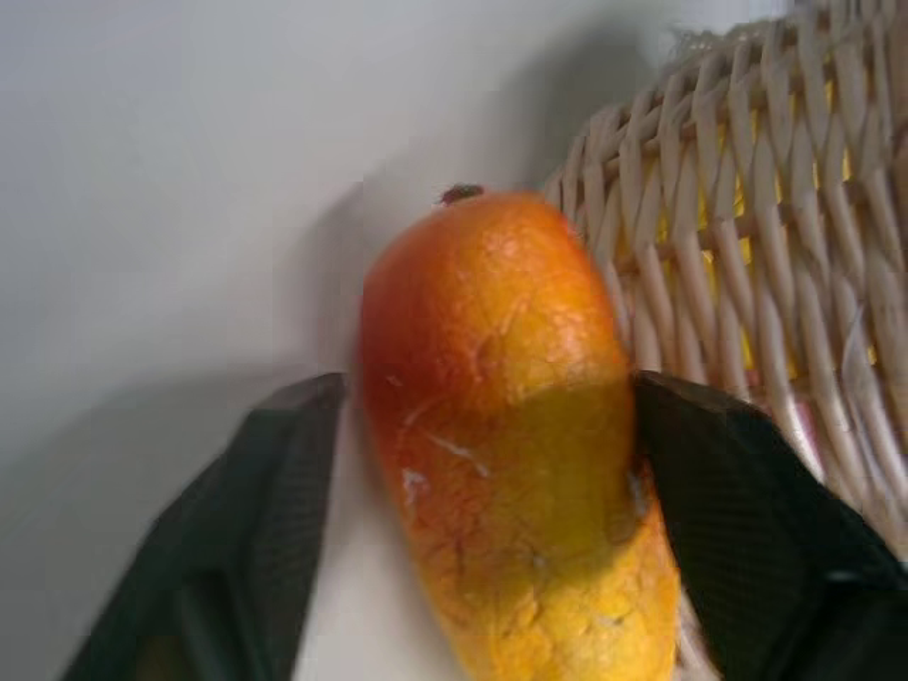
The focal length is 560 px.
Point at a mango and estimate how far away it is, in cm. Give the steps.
Pixel: (497, 427)
Edge pixels: (383, 481), (633, 424)
Apparent size = √((633 − 383)² + (481 − 424)²) = 256 px
Actual size ≈ 4.2 cm
Depth = focal length × actual size / apparent size = 560 × 4.2 / 256 = 9.2 cm
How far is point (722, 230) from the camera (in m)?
0.112
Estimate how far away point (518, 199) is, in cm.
9.3
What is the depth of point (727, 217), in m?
0.112
